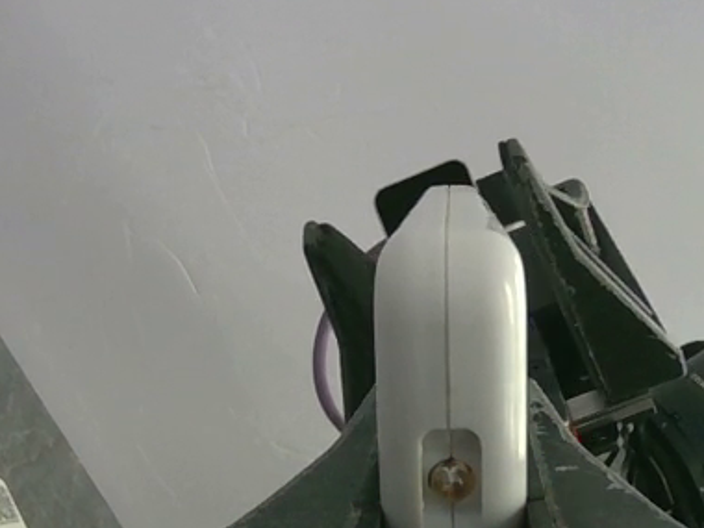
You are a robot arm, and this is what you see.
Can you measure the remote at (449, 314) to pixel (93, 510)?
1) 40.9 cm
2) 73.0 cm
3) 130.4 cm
2
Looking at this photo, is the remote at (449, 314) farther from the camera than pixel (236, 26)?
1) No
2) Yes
1
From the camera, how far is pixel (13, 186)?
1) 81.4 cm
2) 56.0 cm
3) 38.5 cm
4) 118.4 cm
1
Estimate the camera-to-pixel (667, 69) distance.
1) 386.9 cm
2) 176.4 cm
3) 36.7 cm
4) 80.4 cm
4
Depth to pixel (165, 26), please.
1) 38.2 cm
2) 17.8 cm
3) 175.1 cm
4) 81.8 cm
4
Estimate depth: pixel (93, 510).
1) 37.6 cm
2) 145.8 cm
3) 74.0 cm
3
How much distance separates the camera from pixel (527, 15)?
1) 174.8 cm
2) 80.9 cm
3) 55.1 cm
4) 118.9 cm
2
